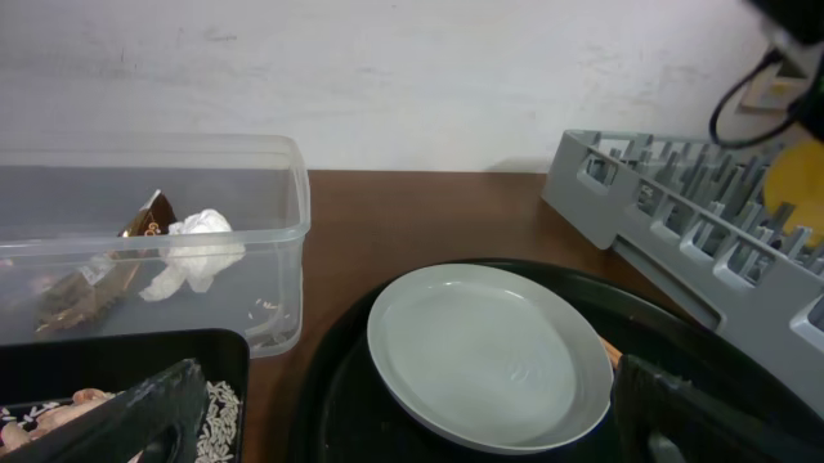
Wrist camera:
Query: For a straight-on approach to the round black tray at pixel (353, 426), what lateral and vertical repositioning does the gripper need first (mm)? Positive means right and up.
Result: -38, -160
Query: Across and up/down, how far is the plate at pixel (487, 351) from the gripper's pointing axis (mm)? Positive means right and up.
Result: +61, -166
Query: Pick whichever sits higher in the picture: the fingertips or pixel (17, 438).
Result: the fingertips
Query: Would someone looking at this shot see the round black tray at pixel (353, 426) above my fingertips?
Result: no
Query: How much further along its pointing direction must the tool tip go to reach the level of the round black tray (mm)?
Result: 116
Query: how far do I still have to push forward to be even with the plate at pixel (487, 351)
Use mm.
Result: 193
